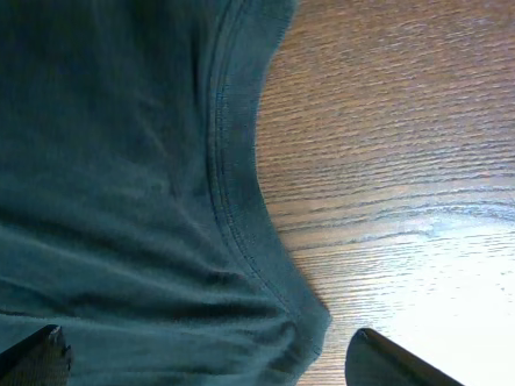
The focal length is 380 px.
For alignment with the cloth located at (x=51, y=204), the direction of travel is left.
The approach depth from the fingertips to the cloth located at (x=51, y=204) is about 0.117 metres.
